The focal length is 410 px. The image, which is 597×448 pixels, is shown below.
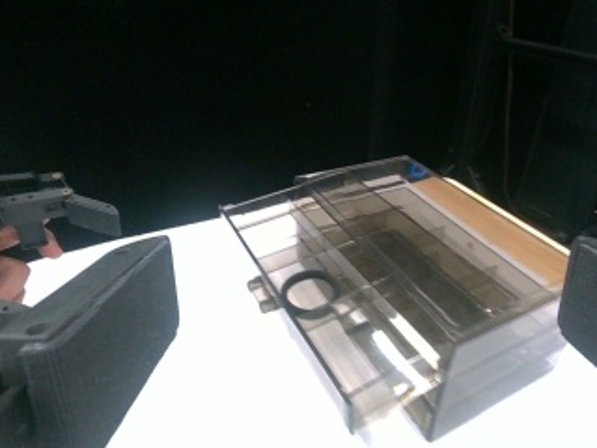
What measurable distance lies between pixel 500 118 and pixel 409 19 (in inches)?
21.75

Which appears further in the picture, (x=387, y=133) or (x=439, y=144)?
(x=439, y=144)

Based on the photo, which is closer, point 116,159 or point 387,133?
point 116,159

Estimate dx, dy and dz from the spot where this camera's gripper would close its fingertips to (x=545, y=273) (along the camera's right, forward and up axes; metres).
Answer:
(0.169, 0.179, -0.030)

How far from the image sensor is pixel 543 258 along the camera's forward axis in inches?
11.59

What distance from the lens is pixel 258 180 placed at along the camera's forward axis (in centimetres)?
111.6

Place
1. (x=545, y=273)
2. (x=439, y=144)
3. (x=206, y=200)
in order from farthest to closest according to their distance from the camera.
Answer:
(x=439, y=144) → (x=206, y=200) → (x=545, y=273)

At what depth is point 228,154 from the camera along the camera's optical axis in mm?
1035

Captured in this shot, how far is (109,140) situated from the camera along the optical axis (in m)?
0.88

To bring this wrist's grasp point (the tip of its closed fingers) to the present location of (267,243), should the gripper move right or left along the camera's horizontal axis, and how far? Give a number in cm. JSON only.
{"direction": "left", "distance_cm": 4.5}

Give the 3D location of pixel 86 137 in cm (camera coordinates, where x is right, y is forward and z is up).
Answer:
(-43.2, 85.5, 17.8)

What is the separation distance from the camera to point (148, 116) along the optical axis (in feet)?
2.94

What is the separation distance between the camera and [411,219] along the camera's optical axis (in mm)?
401

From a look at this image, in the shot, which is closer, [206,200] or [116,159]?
[116,159]

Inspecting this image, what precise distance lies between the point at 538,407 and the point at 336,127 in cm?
97.0

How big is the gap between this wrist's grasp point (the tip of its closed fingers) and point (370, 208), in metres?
0.30

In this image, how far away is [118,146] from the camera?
89.6 cm

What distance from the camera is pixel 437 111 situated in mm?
1355

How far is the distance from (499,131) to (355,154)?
23.96 inches

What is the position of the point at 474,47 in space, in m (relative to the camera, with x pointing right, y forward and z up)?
(0.573, 1.276, 0.573)

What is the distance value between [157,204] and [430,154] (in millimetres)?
947

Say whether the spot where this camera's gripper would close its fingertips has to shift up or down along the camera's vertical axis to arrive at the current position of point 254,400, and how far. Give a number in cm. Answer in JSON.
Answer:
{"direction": "down", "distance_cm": 13.1}

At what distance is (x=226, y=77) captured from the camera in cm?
94.3

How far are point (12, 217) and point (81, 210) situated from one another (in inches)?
1.74

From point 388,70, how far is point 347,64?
0.508 ft

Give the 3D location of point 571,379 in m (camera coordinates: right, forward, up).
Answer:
(0.223, 0.315, -0.127)

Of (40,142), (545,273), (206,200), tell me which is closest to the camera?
(545,273)
